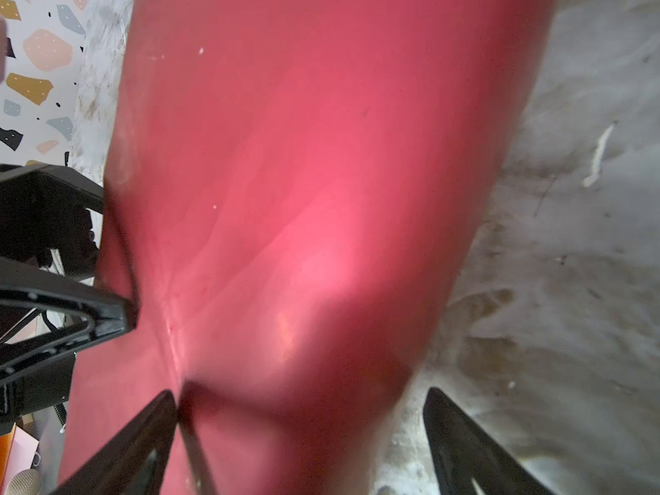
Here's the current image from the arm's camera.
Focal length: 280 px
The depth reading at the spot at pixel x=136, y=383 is 4.3 inches.
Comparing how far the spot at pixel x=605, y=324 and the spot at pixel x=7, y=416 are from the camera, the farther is the spot at pixel x=7, y=416.
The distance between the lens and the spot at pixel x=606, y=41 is 3.9 inches.
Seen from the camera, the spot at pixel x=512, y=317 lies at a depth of 4.3 inches.
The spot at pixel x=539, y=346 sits 4.1 inches from the camera.
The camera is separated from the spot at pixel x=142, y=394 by 4.2 inches.
